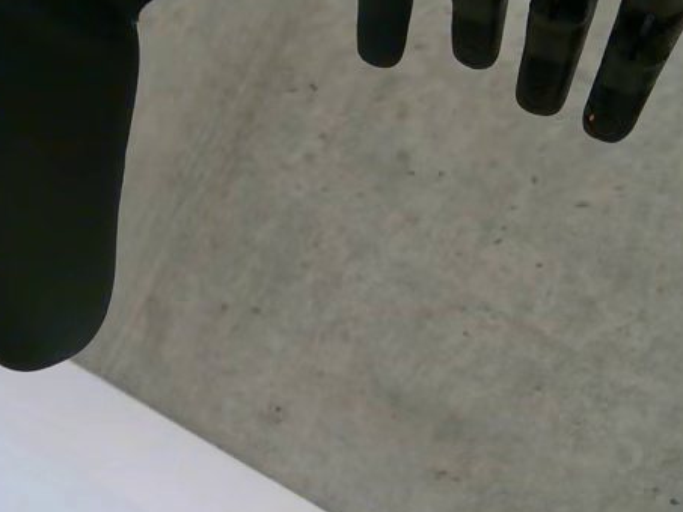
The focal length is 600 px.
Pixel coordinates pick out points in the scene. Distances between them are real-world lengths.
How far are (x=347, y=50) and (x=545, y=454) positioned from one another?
498 mm

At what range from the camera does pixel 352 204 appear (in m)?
0.667

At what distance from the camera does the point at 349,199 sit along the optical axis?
26.26 inches

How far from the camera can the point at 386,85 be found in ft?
2.153

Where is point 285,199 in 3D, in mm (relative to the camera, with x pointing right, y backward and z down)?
(-63, -679, -64)

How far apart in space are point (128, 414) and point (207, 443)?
0.313 feet

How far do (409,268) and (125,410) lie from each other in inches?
14.25

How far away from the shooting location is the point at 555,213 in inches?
24.82

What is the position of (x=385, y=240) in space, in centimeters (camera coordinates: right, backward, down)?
(4.9, -66.2, -1.7)

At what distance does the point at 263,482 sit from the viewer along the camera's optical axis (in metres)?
0.677

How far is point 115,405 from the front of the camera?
683 mm

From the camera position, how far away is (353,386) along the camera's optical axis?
67.5 centimetres

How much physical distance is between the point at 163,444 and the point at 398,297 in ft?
1.009

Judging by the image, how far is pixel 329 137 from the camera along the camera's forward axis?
2.193ft

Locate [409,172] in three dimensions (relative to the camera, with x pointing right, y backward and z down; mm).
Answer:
(75, -655, -92)

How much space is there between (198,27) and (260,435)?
0.478 meters

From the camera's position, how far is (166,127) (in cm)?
70.0

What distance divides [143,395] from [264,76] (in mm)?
402
